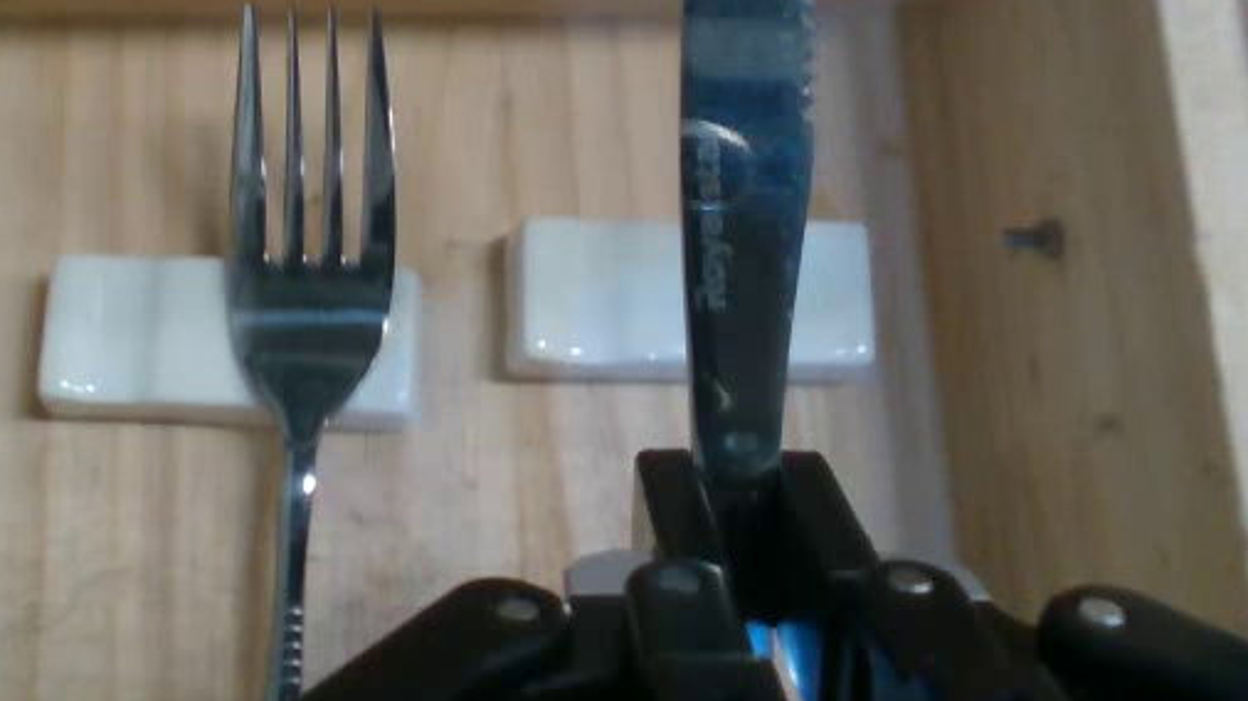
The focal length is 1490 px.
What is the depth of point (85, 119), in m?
0.324
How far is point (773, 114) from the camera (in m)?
0.169
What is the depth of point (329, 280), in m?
0.292
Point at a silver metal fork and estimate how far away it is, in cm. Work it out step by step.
Position in the image: (307, 307)
Edges: (236, 359), (371, 365)
Size in pixels = √((371 − 236)² + (365 − 359)²) = 135 px
Real size ≈ 2.7 cm
Depth = focal length × real size ÷ size in pixels = 1490 × 2.7 ÷ 135 = 29.8 cm
